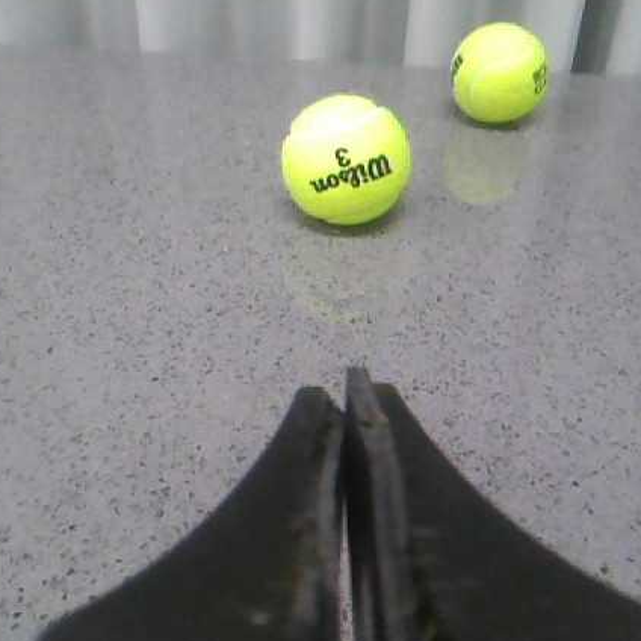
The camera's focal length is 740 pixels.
1. Ignore everything else; how wide is the Wilson tennis ball at (345, 147) in cm? Reply in plain English.
Looks like 6.4 cm.
